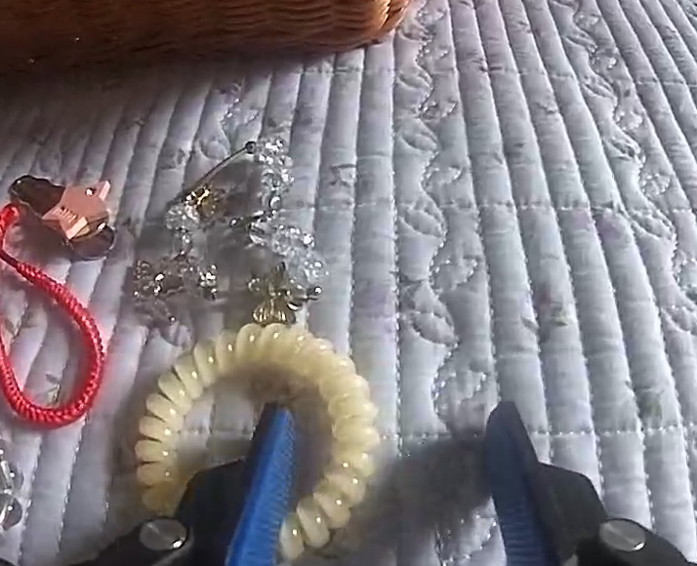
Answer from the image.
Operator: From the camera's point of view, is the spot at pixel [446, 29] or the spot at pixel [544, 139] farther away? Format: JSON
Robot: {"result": "spot at pixel [446, 29]"}
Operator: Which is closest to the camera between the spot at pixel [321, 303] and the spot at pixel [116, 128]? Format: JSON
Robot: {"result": "spot at pixel [321, 303]"}
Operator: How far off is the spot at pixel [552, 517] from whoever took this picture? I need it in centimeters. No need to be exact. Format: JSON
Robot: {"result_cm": 8}
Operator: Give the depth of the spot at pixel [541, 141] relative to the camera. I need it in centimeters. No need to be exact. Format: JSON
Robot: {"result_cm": 18}
